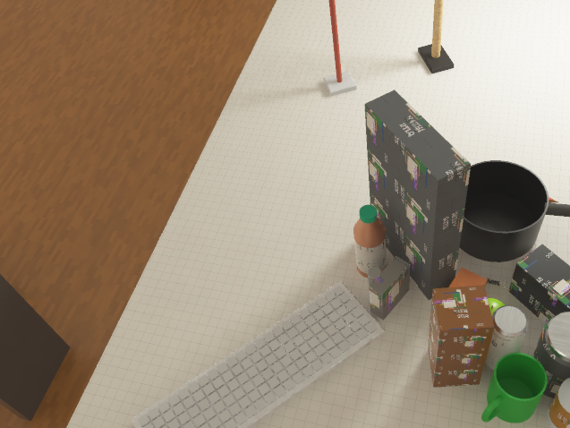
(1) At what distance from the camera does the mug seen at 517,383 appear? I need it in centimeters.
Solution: 97.7
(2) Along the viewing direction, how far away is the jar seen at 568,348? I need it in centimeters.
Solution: 85.7
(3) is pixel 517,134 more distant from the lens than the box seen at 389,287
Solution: yep
